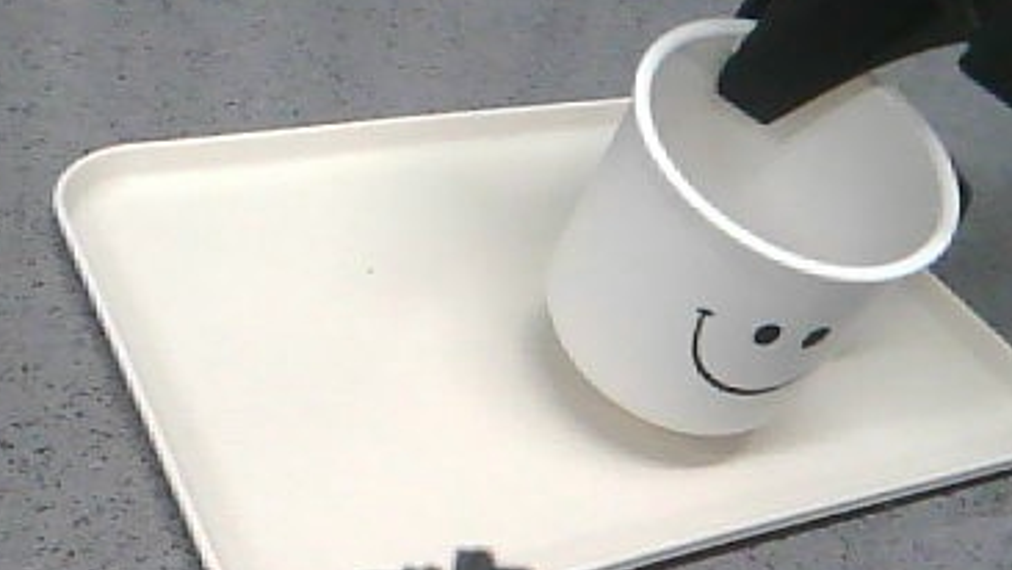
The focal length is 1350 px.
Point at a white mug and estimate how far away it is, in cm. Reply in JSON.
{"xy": [728, 242], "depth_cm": 34.3}
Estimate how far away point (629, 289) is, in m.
0.372
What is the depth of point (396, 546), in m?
0.373
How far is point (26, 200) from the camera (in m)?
0.460
